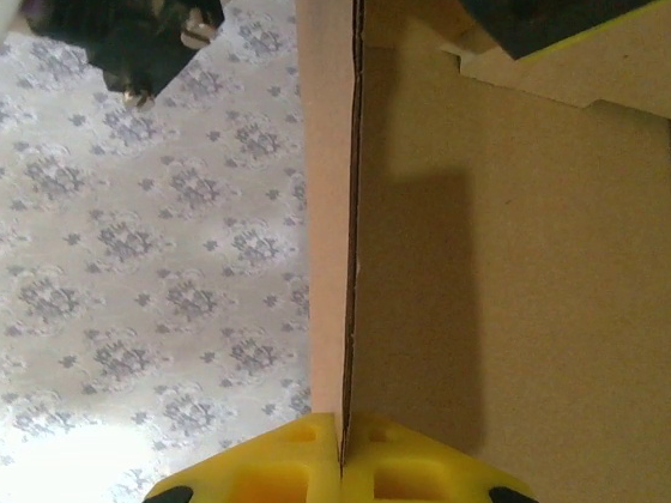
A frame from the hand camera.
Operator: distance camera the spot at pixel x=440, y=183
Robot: 13.4 cm
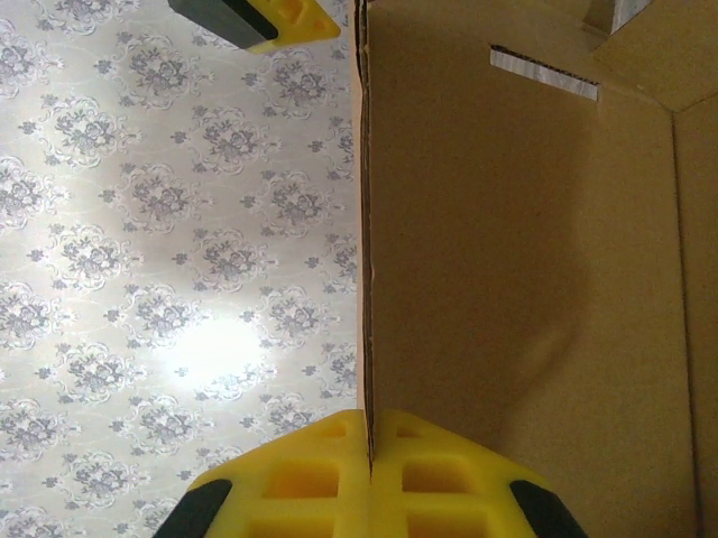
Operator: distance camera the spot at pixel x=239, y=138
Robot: 42.4 cm
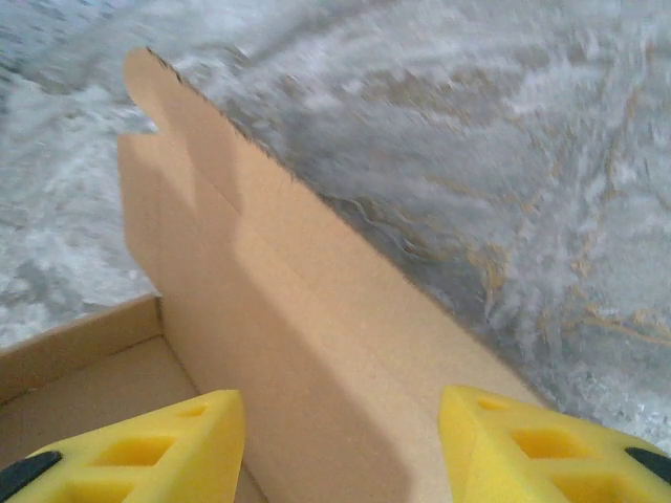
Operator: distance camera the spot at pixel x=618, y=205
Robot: 23.3 cm
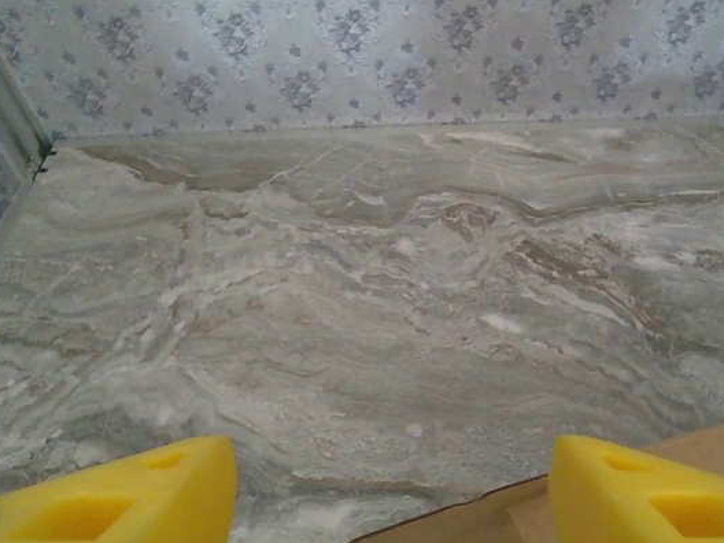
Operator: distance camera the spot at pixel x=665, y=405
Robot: 37.6 cm
